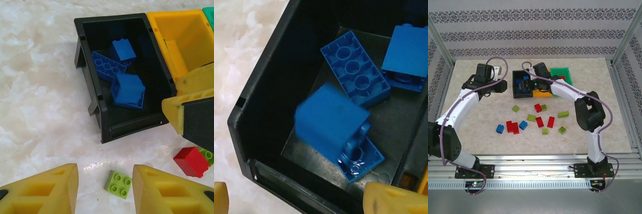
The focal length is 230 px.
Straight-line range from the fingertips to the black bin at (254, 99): 84mm.
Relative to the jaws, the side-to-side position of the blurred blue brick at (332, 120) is 25mm to the right.
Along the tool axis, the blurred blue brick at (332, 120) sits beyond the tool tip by 64mm.
